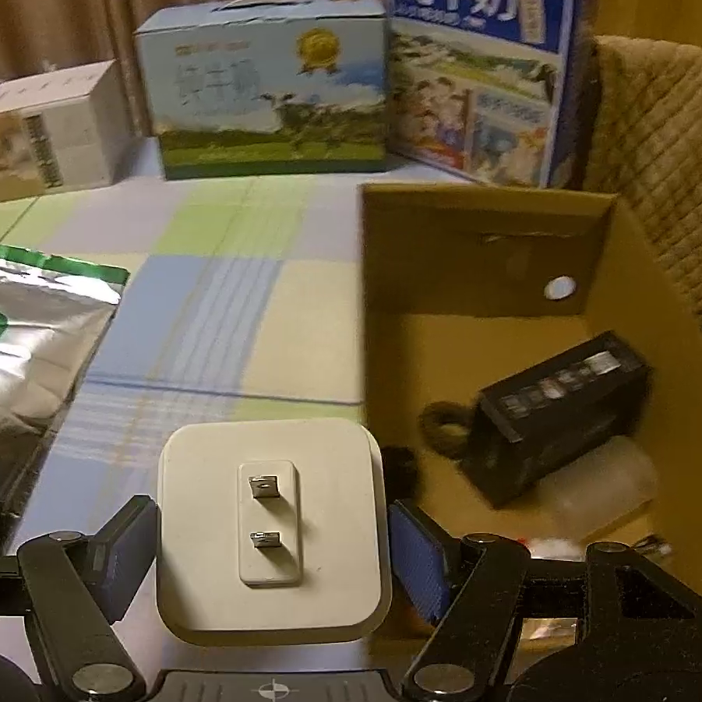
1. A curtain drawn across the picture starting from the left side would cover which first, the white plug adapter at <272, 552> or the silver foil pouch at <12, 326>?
the silver foil pouch
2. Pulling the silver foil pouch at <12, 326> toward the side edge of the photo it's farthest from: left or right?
right
